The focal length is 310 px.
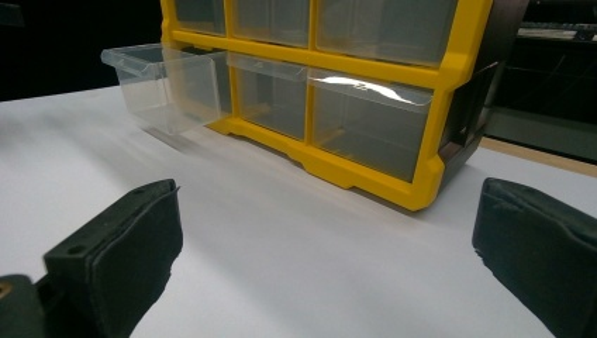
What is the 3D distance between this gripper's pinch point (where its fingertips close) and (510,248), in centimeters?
5.9

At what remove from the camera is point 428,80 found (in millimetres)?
216

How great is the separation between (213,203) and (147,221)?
0.698 ft

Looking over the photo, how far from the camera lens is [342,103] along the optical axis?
286 mm

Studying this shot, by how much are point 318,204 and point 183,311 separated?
142 millimetres

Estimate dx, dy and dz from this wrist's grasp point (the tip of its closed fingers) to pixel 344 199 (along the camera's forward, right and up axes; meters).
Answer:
(0.176, 0.035, -0.022)

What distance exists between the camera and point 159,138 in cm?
40.0

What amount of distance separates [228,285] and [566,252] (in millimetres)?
180

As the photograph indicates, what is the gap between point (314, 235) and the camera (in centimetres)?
24.3

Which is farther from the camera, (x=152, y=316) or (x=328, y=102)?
(x=328, y=102)

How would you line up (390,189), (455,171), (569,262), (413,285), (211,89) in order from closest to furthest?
1. (569,262)
2. (413,285)
3. (390,189)
4. (455,171)
5. (211,89)

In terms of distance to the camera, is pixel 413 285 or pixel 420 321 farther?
pixel 413 285

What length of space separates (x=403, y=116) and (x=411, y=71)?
0.039m

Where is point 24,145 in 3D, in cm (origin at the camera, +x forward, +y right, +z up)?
(37.0, -33.3, 2.8)

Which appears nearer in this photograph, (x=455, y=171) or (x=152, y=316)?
(x=152, y=316)

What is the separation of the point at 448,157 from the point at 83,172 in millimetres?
359

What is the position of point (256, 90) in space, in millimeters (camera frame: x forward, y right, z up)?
(360, -48, 92)

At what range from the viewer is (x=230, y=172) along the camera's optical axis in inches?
12.91

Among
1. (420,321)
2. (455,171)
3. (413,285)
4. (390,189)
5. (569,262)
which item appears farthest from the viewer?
(455,171)

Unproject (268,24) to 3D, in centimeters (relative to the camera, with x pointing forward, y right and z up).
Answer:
(31.1, -3.0, 14.7)

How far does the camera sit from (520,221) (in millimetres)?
72

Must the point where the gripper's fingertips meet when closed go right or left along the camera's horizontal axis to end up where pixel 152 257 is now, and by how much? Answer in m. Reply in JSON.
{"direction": "left", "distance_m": 0.044}

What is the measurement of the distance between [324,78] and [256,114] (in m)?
0.125

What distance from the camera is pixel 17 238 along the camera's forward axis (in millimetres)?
234

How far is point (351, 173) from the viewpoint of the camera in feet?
0.950

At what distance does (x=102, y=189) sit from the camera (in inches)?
11.59

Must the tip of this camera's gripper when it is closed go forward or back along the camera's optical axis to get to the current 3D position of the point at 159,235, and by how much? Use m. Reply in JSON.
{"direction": "back", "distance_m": 0.037}
